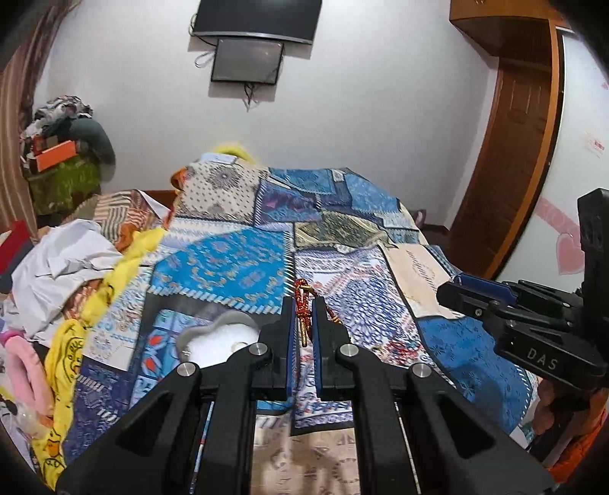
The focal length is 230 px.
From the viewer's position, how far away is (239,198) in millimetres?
627

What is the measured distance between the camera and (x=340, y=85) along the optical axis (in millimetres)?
1244

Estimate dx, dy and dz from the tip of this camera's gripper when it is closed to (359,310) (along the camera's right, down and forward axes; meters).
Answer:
(0.069, 0.049, 0.155)

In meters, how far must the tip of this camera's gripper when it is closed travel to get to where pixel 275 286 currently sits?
0.23

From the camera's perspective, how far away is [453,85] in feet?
4.26

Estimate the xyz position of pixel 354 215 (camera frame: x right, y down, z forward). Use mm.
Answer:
(139, -84, 644)

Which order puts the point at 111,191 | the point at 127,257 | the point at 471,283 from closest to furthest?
the point at 471,283 < the point at 127,257 < the point at 111,191

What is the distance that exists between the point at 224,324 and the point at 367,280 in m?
0.21

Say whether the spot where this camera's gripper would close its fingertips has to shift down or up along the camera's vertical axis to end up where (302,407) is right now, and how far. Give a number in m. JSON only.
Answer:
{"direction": "down", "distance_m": 0.113}

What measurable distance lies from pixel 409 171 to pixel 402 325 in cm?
177.0

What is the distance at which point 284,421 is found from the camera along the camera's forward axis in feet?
0.58

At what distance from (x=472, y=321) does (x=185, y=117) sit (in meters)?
1.62

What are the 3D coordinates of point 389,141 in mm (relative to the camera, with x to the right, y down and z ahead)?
(624, -772, 1537)

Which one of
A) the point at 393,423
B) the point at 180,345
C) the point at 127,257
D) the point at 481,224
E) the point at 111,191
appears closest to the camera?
the point at 393,423

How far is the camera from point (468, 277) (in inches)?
6.55

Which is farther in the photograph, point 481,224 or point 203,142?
point 481,224

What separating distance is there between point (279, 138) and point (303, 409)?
1.49 metres

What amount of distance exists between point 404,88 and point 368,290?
5.481 feet

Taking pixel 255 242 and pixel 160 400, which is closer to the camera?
pixel 160 400

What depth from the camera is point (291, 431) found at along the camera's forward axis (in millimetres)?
153

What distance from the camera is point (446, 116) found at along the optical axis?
1.46 m

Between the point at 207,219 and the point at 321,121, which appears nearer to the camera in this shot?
the point at 207,219

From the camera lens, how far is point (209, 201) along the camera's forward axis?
594 millimetres

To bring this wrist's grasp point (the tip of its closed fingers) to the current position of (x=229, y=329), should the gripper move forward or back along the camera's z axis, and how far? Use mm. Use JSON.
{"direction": "forward", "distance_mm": 119}

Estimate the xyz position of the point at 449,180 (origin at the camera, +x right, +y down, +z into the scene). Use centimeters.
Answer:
(136.1, -61.5, 184.5)

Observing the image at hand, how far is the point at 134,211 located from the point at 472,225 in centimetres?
242.3

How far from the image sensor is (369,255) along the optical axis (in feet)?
1.33
